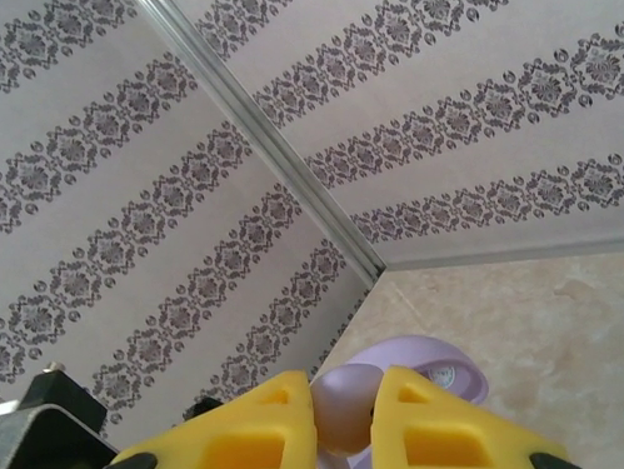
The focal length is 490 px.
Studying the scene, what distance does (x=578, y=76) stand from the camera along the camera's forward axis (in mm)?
471

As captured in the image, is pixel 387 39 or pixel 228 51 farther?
pixel 228 51

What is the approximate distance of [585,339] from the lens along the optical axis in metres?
0.49

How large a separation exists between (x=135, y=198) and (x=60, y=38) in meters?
0.24

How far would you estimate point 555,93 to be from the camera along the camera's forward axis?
0.50 m

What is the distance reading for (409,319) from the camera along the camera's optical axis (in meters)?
0.72

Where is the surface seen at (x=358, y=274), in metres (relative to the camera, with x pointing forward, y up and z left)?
(0.930, -0.075, -0.088)

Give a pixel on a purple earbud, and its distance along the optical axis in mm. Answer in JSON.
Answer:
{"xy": [350, 410], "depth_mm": 88}

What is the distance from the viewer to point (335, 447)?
0.298 feet

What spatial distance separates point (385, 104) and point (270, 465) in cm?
62.2

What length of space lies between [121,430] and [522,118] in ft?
2.11

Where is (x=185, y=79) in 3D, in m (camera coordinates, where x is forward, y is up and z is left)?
(0.779, 0.245, 0.199)

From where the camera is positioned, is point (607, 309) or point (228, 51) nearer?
point (607, 309)

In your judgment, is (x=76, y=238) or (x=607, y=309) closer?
(x=607, y=309)

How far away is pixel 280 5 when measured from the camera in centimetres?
63.6

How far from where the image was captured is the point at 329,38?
62.6cm

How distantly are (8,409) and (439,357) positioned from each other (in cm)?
11.6

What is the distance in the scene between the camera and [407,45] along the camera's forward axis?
56.6 cm
